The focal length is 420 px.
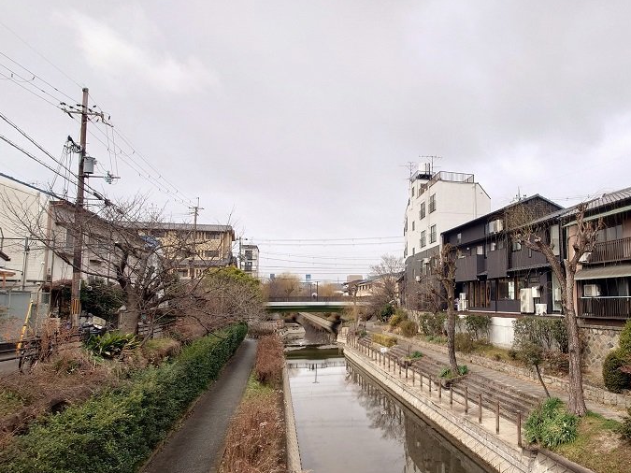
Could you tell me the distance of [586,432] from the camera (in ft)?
31.9

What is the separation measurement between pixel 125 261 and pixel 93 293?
39.7ft

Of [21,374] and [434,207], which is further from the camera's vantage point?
[434,207]

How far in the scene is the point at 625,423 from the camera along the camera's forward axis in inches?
350

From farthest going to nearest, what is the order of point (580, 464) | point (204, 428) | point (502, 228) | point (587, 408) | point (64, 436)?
point (502, 228)
point (204, 428)
point (587, 408)
point (580, 464)
point (64, 436)

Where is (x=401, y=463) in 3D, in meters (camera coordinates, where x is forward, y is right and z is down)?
(13.86, 2.94, 7.64)

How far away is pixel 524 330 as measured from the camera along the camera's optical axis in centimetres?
1785

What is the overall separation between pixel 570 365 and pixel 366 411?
38.2 feet

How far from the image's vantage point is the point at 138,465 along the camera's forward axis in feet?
34.0

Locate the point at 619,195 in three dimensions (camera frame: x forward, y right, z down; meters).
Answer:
(16.87, 13.35, -1.79)

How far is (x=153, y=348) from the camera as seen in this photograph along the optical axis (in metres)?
15.6

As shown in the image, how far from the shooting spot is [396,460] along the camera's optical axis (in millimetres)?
14114

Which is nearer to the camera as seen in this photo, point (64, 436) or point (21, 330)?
point (64, 436)

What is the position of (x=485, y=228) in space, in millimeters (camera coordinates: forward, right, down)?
(28119, 11975, -559)

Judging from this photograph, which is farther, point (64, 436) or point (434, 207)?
point (434, 207)

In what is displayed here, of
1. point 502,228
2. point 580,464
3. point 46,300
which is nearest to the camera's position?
point 580,464

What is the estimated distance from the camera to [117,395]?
33.3ft

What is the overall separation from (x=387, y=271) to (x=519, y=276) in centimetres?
4215

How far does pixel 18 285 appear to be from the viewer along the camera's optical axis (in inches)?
945

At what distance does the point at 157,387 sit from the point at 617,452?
1128cm

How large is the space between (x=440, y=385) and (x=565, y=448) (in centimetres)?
799

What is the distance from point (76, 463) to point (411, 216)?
41456 mm

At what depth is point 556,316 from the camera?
1839cm
